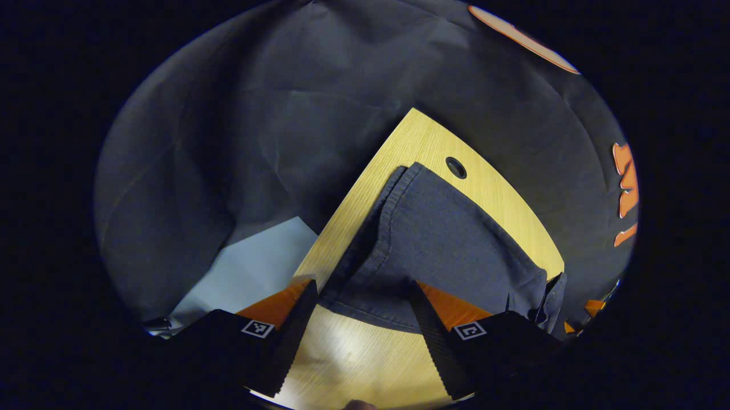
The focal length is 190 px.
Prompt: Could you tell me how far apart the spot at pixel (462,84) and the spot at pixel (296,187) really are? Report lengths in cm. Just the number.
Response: 61.8

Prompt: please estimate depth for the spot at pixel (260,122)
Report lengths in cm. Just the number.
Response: 35.1

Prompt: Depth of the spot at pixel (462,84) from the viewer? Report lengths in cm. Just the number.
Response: 25.9

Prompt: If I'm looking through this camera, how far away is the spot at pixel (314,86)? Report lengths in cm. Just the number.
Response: 30.7

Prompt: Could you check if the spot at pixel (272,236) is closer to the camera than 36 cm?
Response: no

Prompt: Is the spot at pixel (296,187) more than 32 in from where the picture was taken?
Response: no

